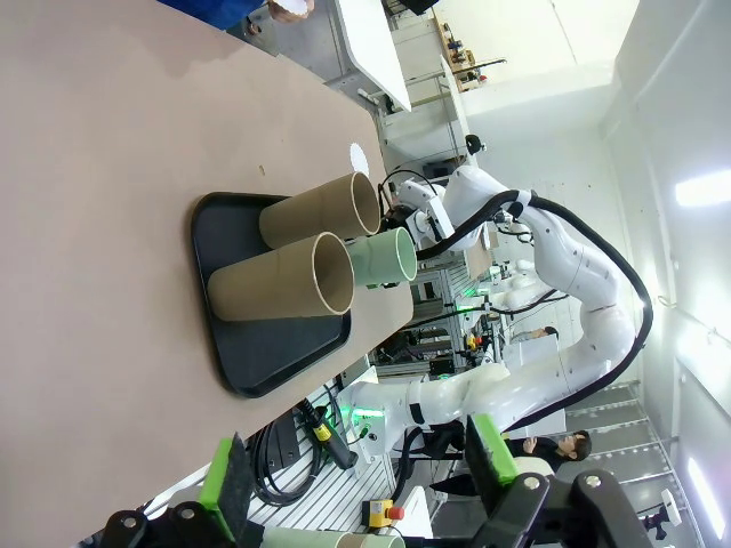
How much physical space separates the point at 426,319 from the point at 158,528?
8.356ft

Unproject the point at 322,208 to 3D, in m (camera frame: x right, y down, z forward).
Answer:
(-0.054, -0.092, 0.524)

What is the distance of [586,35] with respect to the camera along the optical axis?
290.5 centimetres

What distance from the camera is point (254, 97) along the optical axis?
1.872 feet

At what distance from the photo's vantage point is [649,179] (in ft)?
9.975

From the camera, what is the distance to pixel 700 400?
258.2 cm

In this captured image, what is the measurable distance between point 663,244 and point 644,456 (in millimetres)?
2083

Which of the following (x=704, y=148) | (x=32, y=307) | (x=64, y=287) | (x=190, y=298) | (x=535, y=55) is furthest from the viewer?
(x=535, y=55)

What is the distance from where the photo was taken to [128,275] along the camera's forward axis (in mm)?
358

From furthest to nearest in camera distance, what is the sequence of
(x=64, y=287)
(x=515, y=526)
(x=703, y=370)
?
(x=703, y=370) > (x=64, y=287) > (x=515, y=526)

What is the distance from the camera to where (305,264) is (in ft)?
1.303

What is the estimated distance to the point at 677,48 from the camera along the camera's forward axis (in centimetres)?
198.3

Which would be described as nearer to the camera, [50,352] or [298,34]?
[50,352]

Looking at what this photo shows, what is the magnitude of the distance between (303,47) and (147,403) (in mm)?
2368

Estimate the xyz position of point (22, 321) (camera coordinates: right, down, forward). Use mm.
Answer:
(-275, 33, 249)

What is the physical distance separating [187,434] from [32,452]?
0.590ft

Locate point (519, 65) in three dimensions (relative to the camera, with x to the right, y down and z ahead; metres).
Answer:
(1.395, -1.942, 3.222)

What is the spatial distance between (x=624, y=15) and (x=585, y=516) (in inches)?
169.04

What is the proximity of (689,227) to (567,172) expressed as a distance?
1541 mm

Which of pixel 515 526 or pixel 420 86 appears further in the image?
pixel 420 86

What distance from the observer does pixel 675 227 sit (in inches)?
108.67

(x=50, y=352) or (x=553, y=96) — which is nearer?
(x=50, y=352)

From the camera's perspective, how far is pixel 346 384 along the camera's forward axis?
106.5 centimetres
